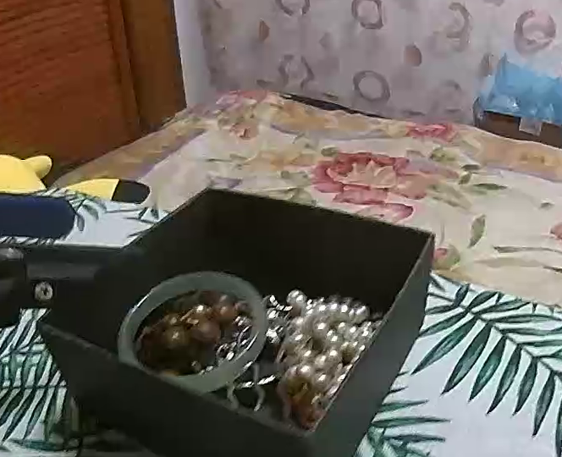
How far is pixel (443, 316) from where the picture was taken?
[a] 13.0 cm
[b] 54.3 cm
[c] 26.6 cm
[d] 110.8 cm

c

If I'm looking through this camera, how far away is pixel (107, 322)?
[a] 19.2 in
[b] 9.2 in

b

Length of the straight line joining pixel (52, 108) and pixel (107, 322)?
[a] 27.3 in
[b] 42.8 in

b

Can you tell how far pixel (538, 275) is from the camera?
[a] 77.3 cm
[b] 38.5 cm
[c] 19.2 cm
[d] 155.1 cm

a

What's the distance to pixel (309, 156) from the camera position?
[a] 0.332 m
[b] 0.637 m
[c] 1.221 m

c

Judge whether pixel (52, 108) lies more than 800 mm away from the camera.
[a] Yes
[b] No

a

